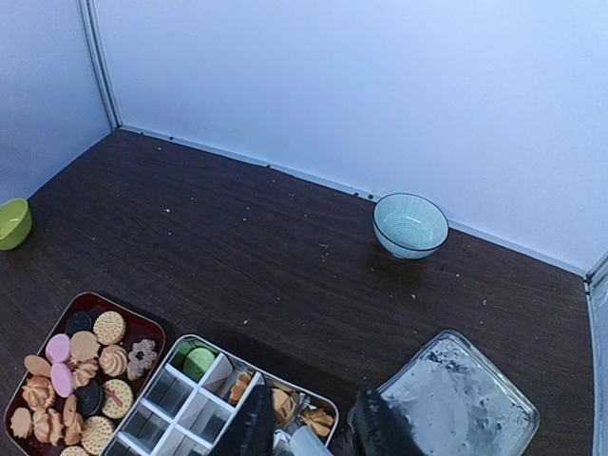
Looking at this photo, what's the depth of pixel (453, 289)?
Options: 0.429 metres | 0.215 metres
0.429 metres
Measured from the camera, is pixel (559, 375) farther than pixel (48, 93)?
Options: Yes | No
No
What's the range from the camera to pixel (372, 270)?
Options: 0.225 metres | 0.449 metres
0.449 metres
Need depth of pixel (181, 49) from the camera.
Options: 0.527 metres | 0.257 metres
0.527 metres
Tell me if pixel (565, 104) is beyond 0.1 metres from the camera.
Options: No | Yes
Yes
Please compute the straight-line distance between pixel (372, 270) and pixel (398, 50).
Options: 0.314 metres | 0.481 metres
0.314 metres
From where this photo was taken, how far away is pixel (398, 50)?
Options: 0.191 metres | 0.093 metres | 0.394 metres
0.394 metres
